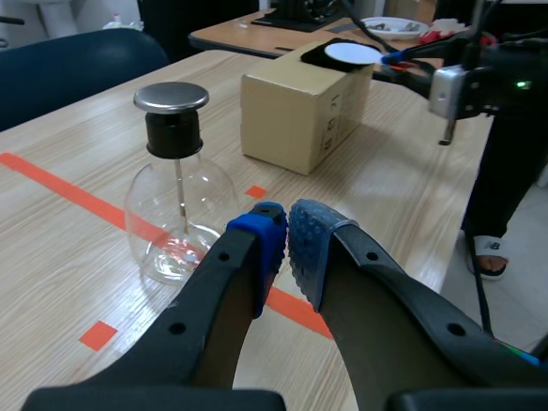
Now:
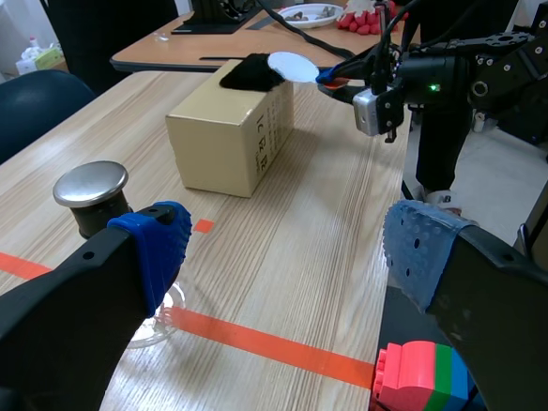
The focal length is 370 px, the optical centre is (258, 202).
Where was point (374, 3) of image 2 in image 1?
[463, 25]
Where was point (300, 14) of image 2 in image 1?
[383, 25]
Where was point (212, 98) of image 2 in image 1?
[291, 68]
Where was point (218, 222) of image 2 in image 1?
[271, 192]
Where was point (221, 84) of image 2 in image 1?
[302, 59]
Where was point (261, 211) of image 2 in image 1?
[316, 190]
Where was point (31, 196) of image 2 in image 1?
[93, 134]
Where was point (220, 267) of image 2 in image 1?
hidden
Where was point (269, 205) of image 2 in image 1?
[326, 186]
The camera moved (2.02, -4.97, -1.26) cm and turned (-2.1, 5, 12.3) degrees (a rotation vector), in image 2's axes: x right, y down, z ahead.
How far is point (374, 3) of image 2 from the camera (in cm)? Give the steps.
Match in image 1: (463, 25)
Lens distortion: small
Without the rotation = (463, 25) rotated by (2.1, -5, -12.3) degrees = (384, -20)
Disparity in y = -20 - 3 = -23 px
Pixels from centre = -20 - 202 = -222 px
Depth = (focal length * move down - pixels from centre * move ahead) / disparity = (370 * (-4.97) - (-222) * (-1.26)) / (-23) = (-1838.9 - 279.72) / (-23) = -2118.62 / (-23) = 92.1 cm
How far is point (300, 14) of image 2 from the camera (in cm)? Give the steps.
Match in image 1: (383, 25)
Lens distortion: small
Without the rotation = (383, 25) rotated by (2.1, -5, -12.3) degrees = (309, -7)
Disparity in y = -7 - 14 = -21 px
Pixels from centre = -7 - 202 = -209 px
Depth = (focal length * move down - pixels from centre * move ahead) / disparity = (370 * (-4.97) - (-209) * (-1.26)) / (-21) = (-1838.9 - 263.34) / (-21) = -2102.24 / (-21) = 100.1 cm
